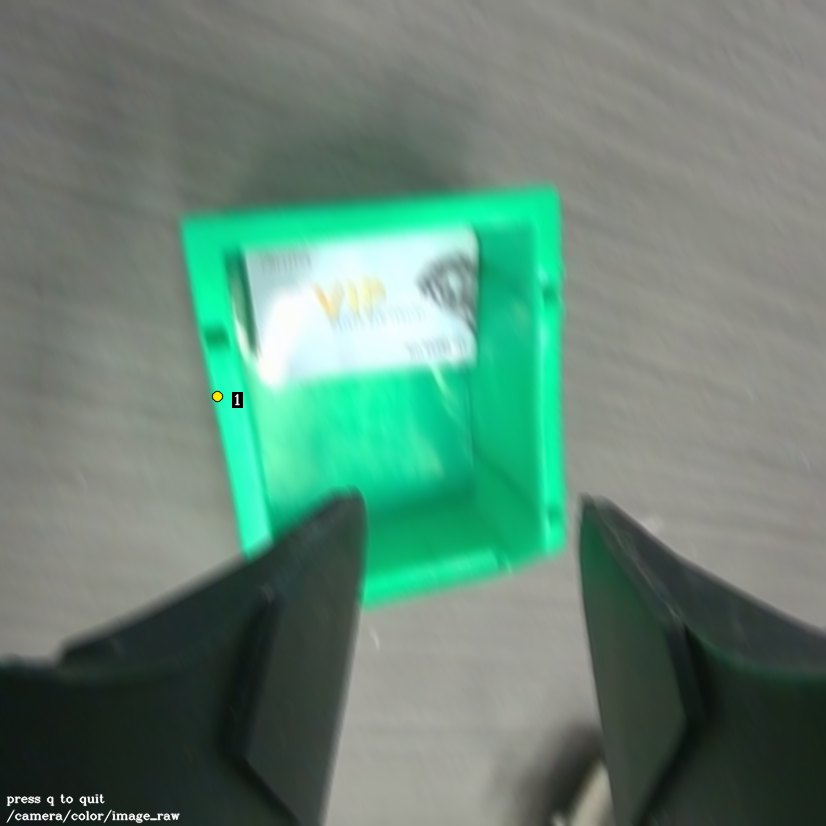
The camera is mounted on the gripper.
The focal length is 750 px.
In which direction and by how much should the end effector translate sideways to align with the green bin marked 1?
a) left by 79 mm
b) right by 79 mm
a

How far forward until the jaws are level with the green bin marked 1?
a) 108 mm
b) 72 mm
b

